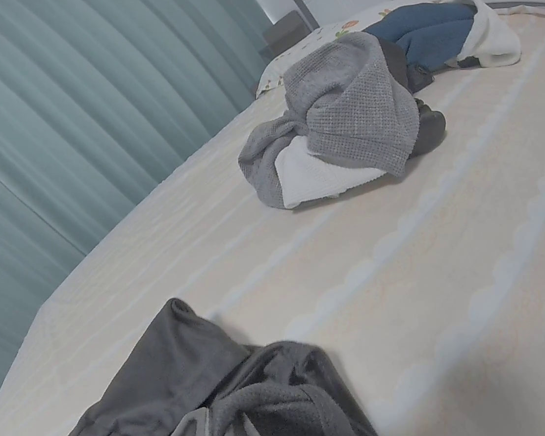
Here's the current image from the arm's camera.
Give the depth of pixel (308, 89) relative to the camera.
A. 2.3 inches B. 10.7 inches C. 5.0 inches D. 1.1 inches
B.
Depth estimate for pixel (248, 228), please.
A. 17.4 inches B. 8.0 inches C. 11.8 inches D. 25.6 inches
C.
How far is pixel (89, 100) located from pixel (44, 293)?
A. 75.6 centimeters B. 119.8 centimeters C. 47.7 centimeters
B.
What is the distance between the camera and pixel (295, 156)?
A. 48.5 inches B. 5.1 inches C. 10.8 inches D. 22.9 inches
C.
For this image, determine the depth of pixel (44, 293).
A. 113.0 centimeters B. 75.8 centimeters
A.
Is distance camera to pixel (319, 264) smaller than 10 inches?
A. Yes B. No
A.
